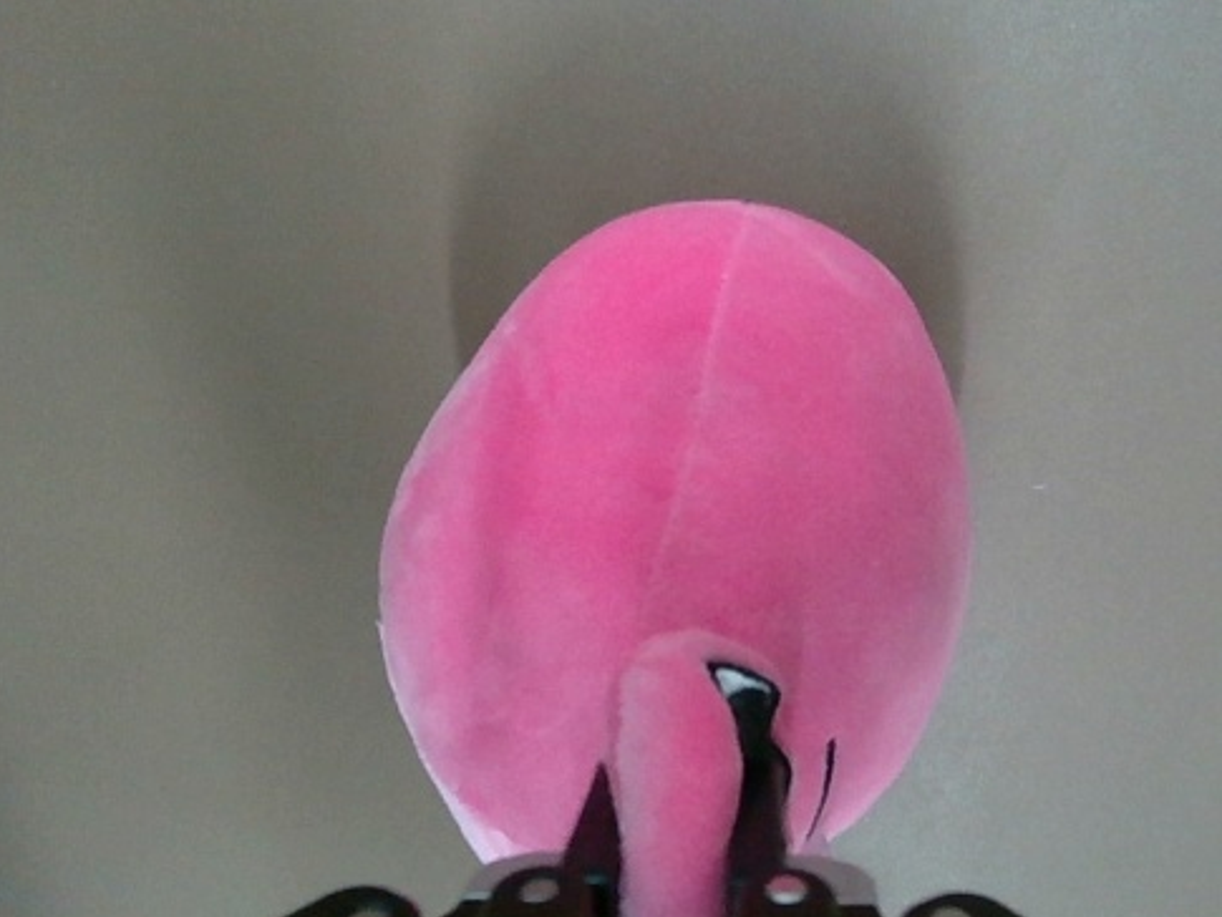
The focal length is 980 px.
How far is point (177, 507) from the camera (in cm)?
34.4
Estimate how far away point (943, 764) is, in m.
0.337
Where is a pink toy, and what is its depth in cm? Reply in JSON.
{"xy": [694, 462], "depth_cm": 18.0}
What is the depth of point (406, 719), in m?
0.206
